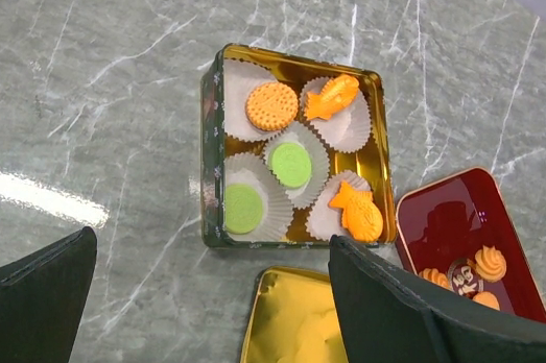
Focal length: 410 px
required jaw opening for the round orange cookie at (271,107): 0.048 m.
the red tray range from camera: 0.469 m.
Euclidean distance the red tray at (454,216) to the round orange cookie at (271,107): 0.262 m.
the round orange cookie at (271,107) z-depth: 0.378 m.
